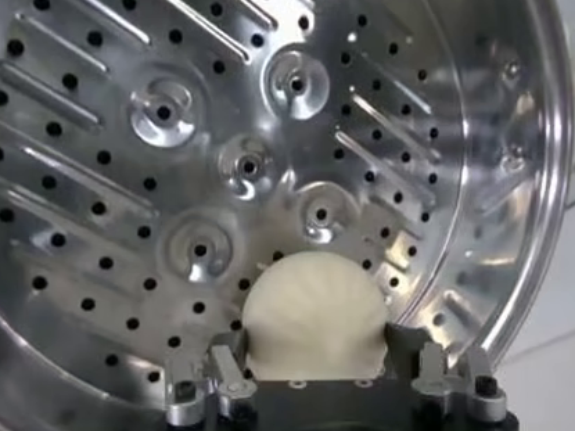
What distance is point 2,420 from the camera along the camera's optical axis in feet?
0.54

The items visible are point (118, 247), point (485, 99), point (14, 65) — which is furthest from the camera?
point (485, 99)

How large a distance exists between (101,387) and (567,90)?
0.27 meters

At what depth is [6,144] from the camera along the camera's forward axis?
0.21 m

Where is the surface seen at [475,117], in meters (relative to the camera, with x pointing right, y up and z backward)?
(0.113, 0.059, -0.272)

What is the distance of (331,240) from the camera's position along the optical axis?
0.875ft

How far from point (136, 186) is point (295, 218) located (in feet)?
0.28

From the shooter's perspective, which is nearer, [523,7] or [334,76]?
[523,7]

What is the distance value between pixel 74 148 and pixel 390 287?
0.631ft

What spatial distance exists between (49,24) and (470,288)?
252mm

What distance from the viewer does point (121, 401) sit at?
0.769ft

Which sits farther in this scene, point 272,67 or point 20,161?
point 272,67

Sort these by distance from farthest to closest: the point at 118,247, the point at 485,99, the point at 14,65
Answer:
the point at 485,99 → the point at 118,247 → the point at 14,65

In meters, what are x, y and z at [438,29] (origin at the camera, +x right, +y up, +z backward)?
(0.088, 0.108, -0.267)

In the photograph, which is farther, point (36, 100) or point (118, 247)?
point (118, 247)

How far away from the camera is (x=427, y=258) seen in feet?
0.94

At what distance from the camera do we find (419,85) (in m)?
0.27

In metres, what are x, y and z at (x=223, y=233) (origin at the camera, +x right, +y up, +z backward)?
(-0.034, -0.010, -0.249)

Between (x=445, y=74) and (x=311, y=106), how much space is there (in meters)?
0.09

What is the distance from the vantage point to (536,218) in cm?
23.5

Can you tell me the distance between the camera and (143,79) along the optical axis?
0.22 m

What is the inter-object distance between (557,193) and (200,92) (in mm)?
189

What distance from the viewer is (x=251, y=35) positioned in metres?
0.24
